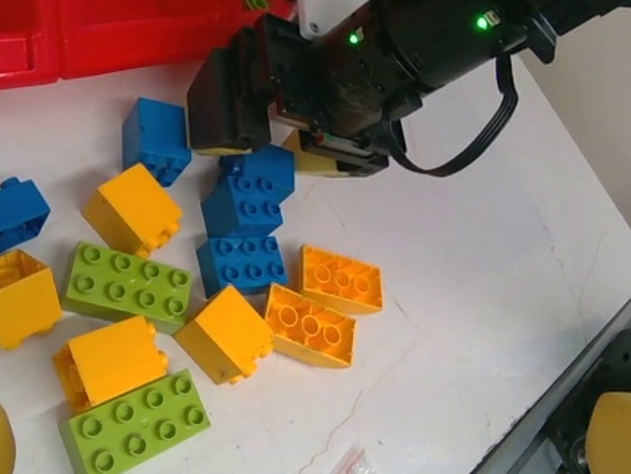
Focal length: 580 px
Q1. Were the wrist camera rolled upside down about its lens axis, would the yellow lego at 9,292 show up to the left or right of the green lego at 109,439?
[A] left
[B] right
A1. [B]

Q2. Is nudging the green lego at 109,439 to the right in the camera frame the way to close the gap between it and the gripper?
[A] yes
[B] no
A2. [A]

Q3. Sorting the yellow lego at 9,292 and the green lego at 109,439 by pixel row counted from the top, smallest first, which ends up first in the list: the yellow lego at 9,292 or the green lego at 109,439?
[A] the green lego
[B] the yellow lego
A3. [B]

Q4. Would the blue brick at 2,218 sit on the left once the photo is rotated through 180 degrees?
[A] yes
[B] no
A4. [B]

